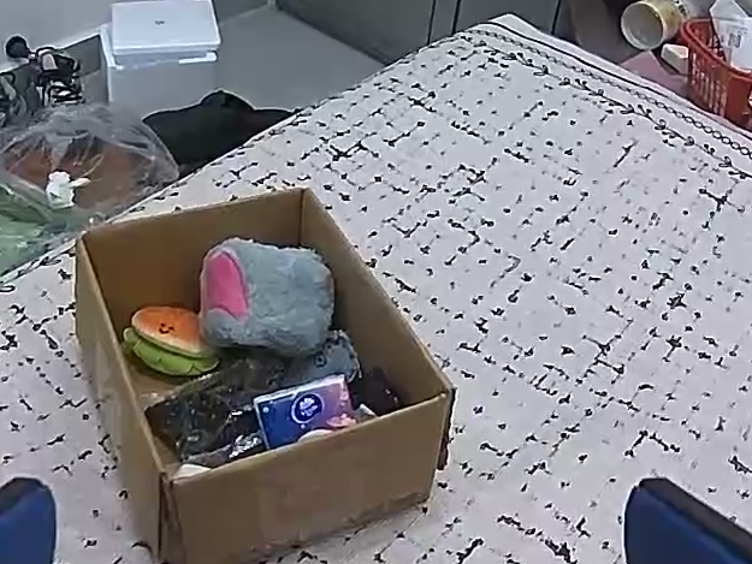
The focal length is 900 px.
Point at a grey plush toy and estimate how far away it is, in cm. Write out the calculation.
Location: (268, 298)
Edge pixels: (201, 288), (332, 307)
Size in pixels = sqrt((332 - 201)**2 + (307 - 288)**2) = 132 px
True size ~ 7.8 cm
Depth = focal length * true size / size in pixels = 900 * 7.8 / 132 = 53.2 cm
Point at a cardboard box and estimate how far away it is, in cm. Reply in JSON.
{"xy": [208, 521], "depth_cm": 41.7}
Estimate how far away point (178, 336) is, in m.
0.54
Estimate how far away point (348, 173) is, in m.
0.72
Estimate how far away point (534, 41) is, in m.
0.91
